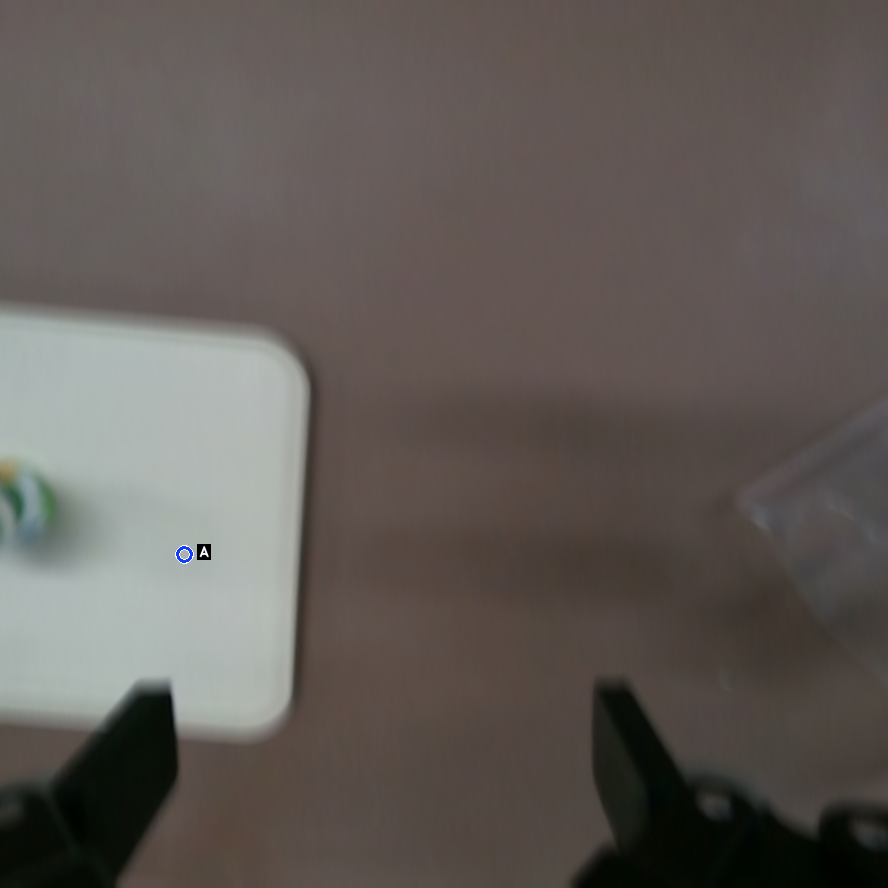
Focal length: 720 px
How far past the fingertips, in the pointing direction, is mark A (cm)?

Mark A: 29.4 cm.

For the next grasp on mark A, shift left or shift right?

It's left for mark A.

